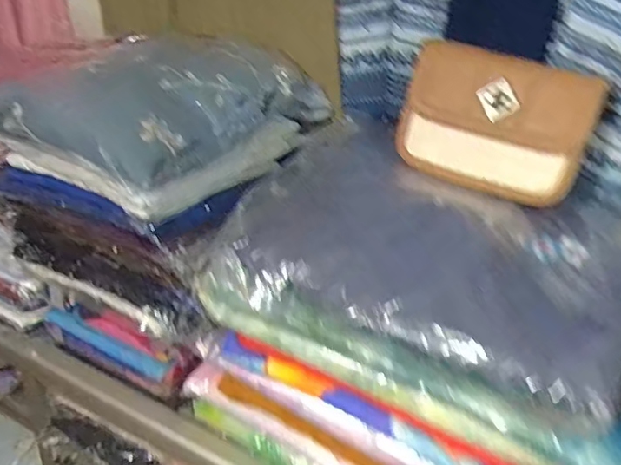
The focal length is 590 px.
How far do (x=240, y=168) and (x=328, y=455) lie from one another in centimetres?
32.7

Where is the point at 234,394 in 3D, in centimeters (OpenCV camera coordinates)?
(-8.2, 17.6, 63.9)

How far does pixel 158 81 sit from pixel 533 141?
15.39 inches

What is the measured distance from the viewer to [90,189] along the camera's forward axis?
0.614m

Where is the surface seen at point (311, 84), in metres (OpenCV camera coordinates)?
(0.001, -0.192, 0.760)

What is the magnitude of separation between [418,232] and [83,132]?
0.350 m

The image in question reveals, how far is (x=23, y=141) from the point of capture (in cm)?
64.1

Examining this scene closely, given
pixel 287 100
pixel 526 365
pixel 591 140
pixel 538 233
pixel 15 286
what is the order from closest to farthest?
pixel 526 365 < pixel 538 233 < pixel 591 140 < pixel 287 100 < pixel 15 286

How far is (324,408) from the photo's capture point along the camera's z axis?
0.586 meters

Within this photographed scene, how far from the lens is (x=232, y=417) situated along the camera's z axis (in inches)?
25.65

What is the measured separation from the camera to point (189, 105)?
62.4 cm

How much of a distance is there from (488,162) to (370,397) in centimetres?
27.0

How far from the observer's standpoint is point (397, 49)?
0.692 meters

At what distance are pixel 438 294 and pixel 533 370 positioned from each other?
0.098 m

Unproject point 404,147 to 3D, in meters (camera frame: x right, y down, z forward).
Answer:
(0.101, -0.091, 0.631)

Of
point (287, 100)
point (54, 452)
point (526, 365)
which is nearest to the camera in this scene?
point (526, 365)

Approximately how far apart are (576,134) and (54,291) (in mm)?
629

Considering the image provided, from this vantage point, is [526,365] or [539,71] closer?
[526,365]

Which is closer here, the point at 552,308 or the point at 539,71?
the point at 552,308

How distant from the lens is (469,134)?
603mm

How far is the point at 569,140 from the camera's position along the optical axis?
57.5 cm

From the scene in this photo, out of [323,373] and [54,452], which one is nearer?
[323,373]

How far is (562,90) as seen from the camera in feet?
1.860
